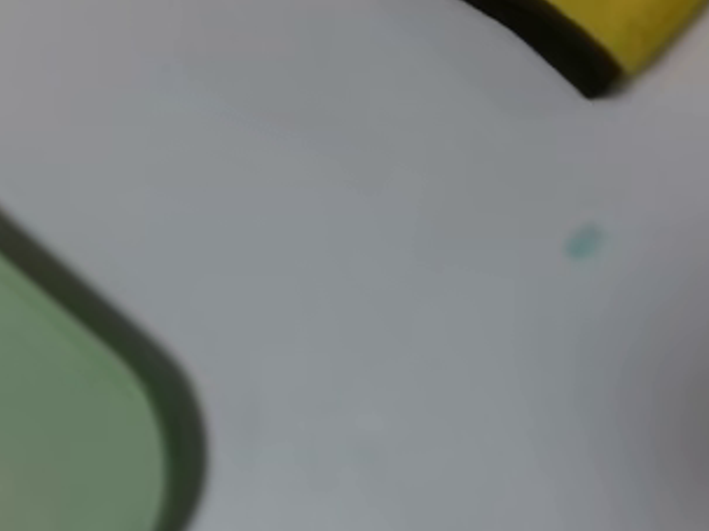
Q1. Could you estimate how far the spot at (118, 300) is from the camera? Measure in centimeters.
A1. It's roughly 34.6 cm from the lens.

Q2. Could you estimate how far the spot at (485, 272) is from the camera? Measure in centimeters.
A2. It's roughly 33.1 cm from the lens.

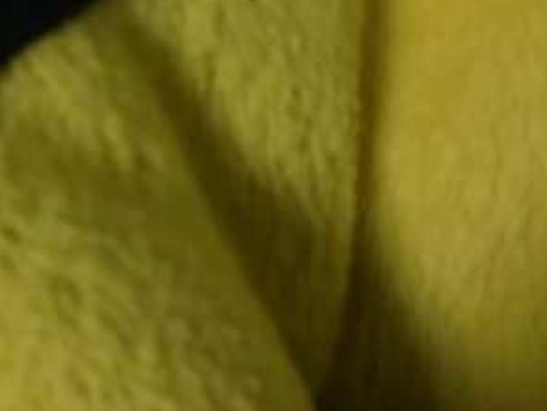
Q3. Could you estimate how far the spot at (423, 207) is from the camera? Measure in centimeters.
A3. It's roughly 11.1 cm from the lens.

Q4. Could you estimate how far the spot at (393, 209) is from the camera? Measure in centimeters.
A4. It's roughly 11.1 cm from the lens.

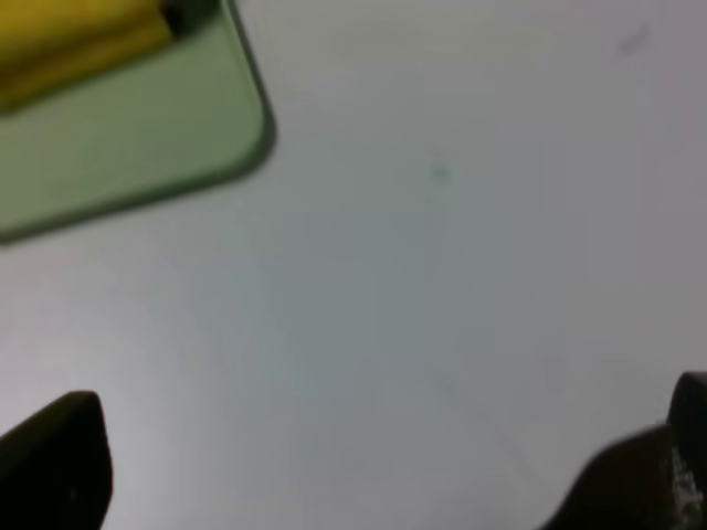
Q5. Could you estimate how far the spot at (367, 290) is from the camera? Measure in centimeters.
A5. It's roughly 36.3 cm from the lens.

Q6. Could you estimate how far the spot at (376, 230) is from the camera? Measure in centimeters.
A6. It's roughly 37.3 cm from the lens.

